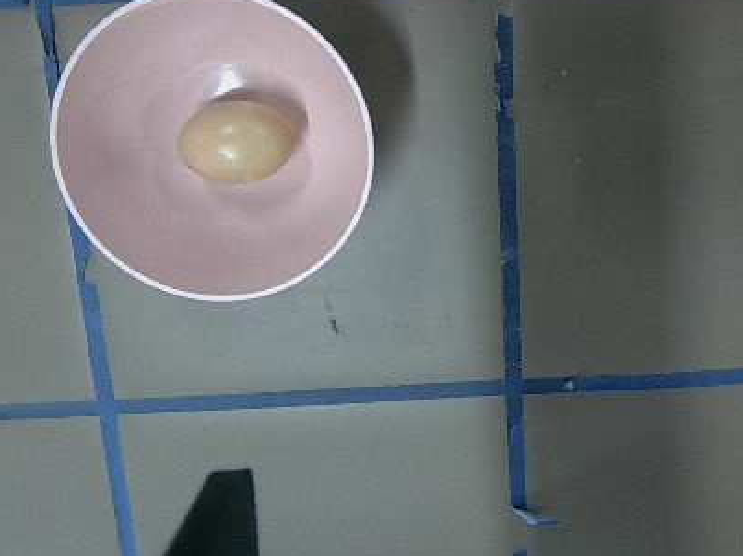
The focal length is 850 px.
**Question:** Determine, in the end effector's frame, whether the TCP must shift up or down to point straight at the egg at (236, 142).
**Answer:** up

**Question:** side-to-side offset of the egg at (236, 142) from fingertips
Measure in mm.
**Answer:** left by 115

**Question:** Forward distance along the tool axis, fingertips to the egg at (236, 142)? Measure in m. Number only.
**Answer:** 0.269

